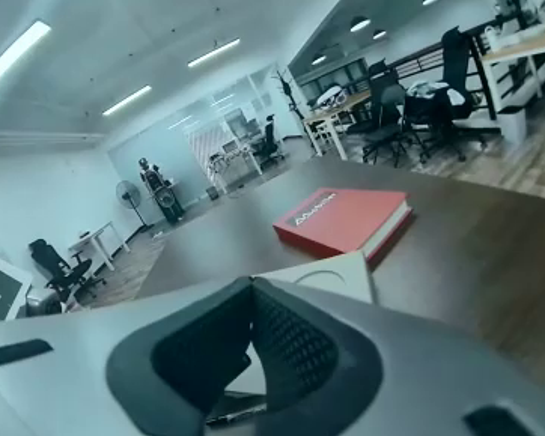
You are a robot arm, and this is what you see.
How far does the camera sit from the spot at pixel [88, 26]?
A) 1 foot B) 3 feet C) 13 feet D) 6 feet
D)
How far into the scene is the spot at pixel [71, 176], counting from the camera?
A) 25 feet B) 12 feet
B)
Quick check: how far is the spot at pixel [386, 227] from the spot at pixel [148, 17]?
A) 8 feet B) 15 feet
B)
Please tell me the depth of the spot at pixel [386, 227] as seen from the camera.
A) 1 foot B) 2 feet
A)
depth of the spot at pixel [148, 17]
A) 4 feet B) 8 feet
B)
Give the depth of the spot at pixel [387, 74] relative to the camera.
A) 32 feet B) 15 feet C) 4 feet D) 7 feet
D)
